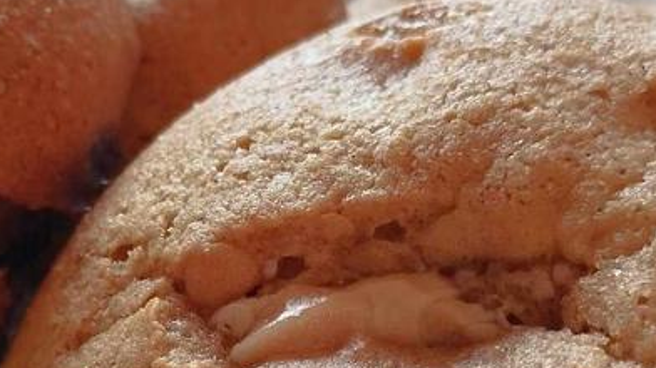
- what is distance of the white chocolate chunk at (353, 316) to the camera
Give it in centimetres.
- 17cm
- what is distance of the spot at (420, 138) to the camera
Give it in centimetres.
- 17cm
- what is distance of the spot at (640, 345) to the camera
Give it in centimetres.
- 16cm
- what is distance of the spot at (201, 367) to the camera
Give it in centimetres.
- 17cm
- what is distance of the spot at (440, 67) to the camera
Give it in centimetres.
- 18cm
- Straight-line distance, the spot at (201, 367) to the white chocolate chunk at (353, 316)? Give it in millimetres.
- 12mm
